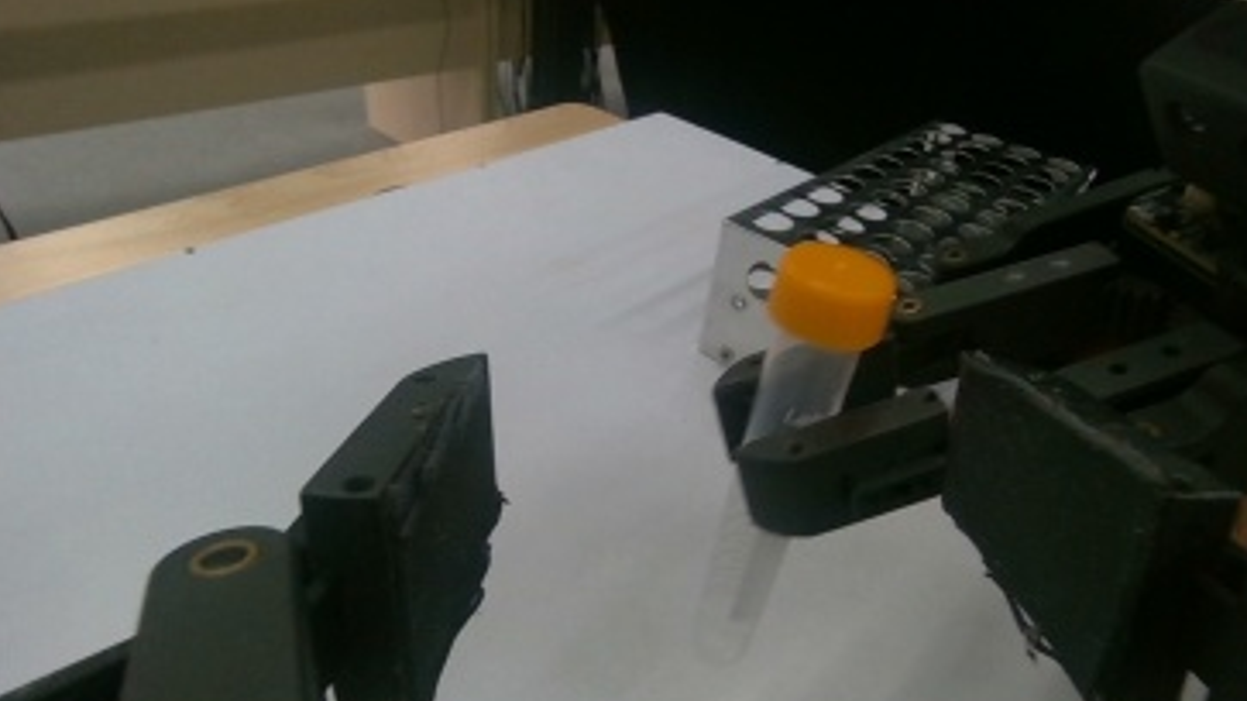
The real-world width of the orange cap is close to 1.9 cm.
